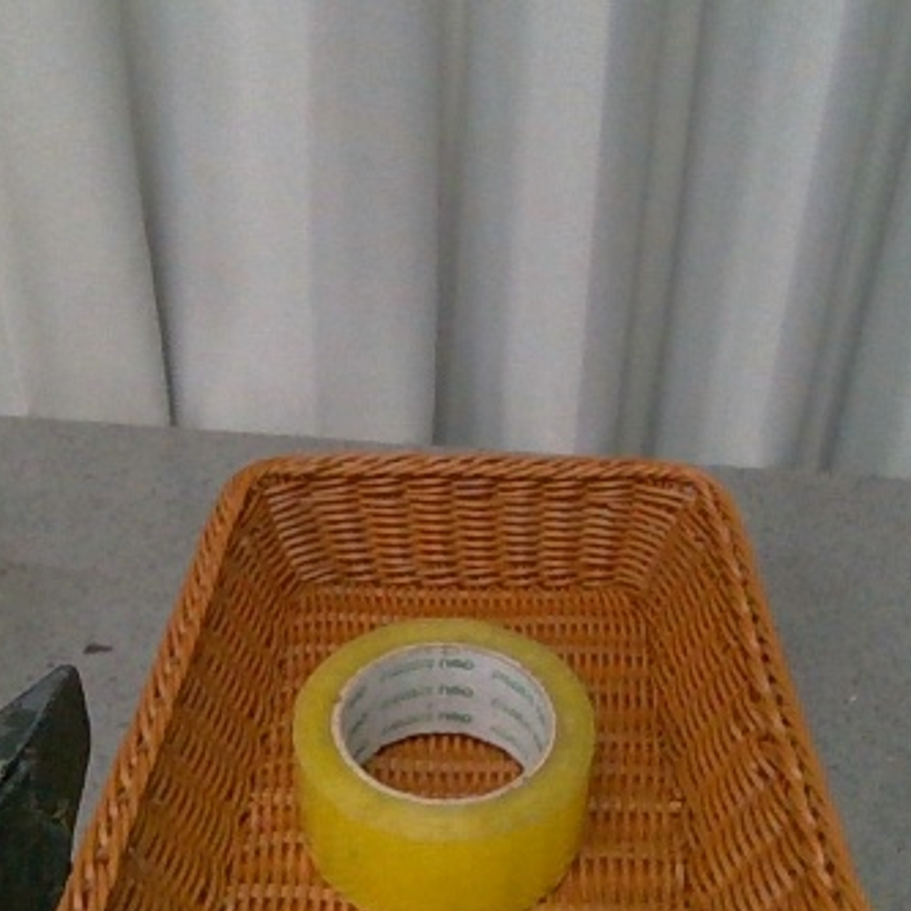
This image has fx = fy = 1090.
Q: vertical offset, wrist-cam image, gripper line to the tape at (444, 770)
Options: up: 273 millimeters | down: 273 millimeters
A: down: 273 millimeters
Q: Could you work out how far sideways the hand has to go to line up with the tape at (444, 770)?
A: left: 1 millimeter
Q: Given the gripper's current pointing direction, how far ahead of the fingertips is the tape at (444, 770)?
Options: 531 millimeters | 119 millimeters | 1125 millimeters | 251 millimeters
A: 251 millimeters
